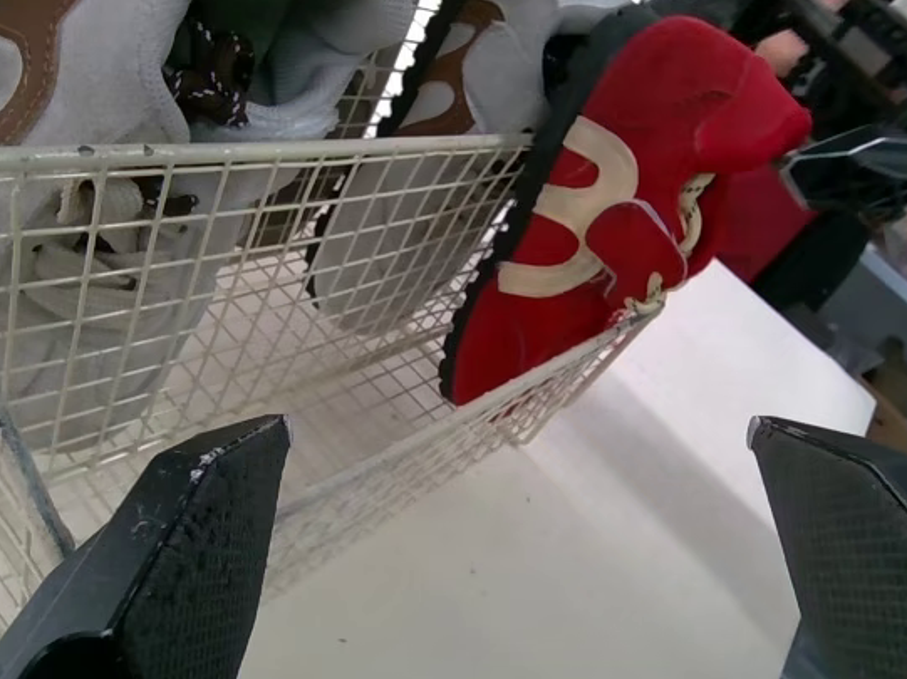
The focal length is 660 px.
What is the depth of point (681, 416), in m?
0.465
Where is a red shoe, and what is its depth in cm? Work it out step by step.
Location: (666, 108)
Edge pixels: (454, 401), (733, 41)
Size in the image = √((733 - 454)² + (401 - 41)²) = 455 px
Physical size ≈ 15.5 cm
Depth = focal length · physical size / size in the image = 660 · 15.5 / 455 = 22.5 cm
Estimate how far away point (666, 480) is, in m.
0.403
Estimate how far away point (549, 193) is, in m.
0.223
